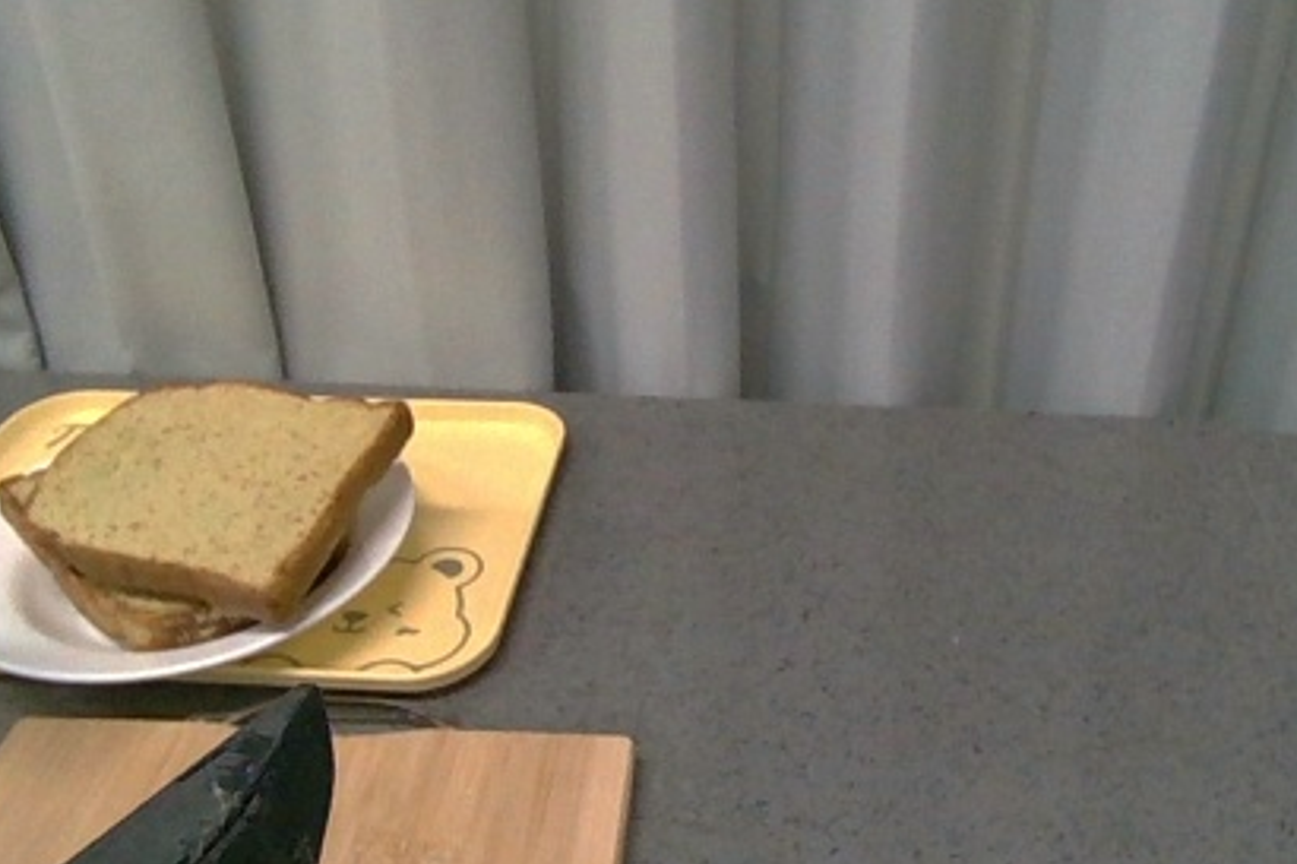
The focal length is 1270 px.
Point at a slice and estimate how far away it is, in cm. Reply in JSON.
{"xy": [200, 492], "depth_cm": 51.5}
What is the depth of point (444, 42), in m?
0.627
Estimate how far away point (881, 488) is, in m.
0.657
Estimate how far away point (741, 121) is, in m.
0.673
